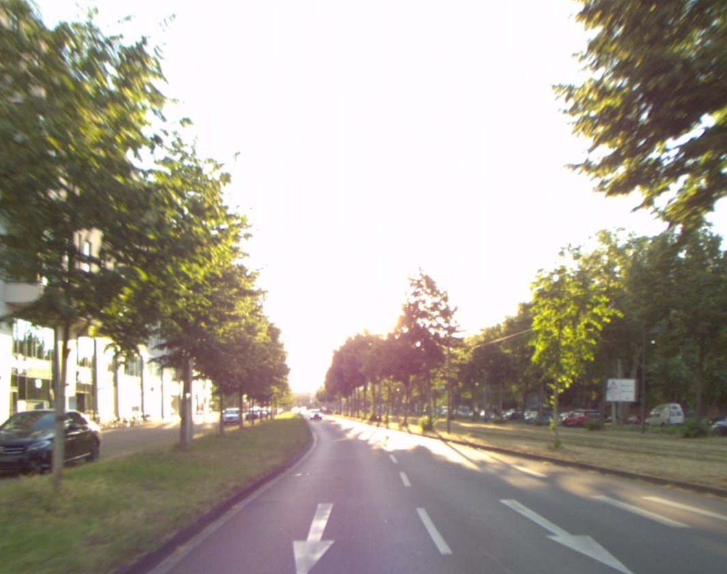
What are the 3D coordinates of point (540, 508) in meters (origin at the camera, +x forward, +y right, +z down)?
(9.91, 2.89, 3.63)

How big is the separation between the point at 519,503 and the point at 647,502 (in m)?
2.18

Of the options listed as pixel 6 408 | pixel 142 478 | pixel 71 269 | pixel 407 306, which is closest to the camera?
pixel 71 269

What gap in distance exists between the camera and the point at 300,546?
714 cm

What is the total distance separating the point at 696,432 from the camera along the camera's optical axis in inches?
1181

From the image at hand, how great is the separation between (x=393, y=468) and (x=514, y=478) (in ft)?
12.3

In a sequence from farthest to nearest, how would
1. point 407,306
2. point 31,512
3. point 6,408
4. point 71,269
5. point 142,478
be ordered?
1. point 407,306
2. point 6,408
3. point 142,478
4. point 71,269
5. point 31,512

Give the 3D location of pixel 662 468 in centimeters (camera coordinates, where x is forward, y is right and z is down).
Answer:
(1460, 700, 433)

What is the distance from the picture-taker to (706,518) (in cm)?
886

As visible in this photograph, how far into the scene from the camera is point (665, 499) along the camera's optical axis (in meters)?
10.7

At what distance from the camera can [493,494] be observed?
1147 centimetres

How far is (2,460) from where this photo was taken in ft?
33.2

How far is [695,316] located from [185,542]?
27.4 meters

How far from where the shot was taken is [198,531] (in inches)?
300

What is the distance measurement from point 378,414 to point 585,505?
58650 mm

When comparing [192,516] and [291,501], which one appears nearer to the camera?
[192,516]

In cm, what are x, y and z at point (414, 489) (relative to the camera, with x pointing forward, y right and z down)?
(1241, 103, 418)

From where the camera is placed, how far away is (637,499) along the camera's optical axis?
1080cm

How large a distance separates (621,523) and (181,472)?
934 cm

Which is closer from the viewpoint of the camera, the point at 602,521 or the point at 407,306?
the point at 602,521

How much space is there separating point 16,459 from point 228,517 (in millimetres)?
5689

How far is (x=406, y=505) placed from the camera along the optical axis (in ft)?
33.9

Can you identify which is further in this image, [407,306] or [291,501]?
[407,306]
